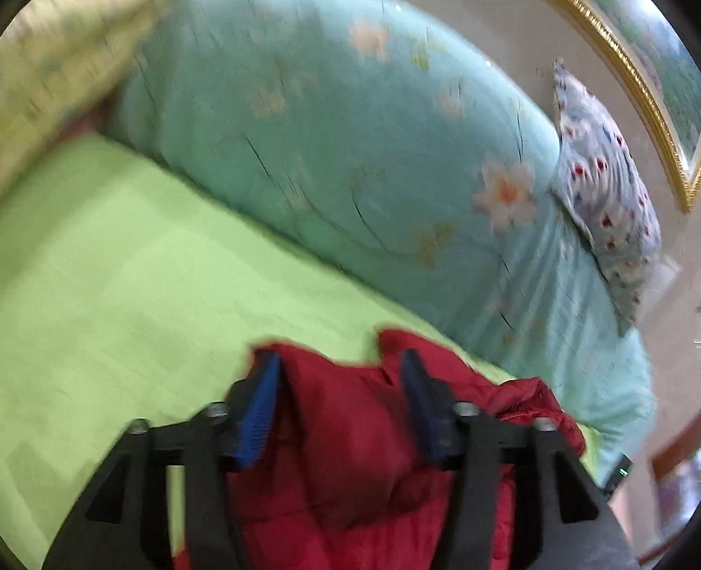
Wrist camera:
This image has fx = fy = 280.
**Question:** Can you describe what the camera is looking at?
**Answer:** The camera looks over a dark two-fingered gripper at a crumpled dark red piece of padded fabric lying on a light green surface. Behind it is a large blue-green cushioned shape with a flower pattern, with a smaller patterned cloth resting on it. Part of a gold frame shows in the upper right corner.

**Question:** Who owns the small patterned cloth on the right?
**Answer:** The photo doesn't show who owns it, so I can't tell.

**Question:** Tell me if the lime-green bedsheet at pixel (x=126, y=281) is beyond 0.1 m from the camera.
**Answer:** yes

**Question:** Where along the depth axis is point (x=206, y=123), counting from the camera (m)? Just the number.
**Answer:** 0.276

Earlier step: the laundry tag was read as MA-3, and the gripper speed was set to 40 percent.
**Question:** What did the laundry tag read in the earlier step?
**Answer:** The laundry tag was read as MA-3.

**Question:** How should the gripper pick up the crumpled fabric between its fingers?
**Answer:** Pinch a raised fold firmly and lift slowly, so the soft fabric doesn't slip or snag.

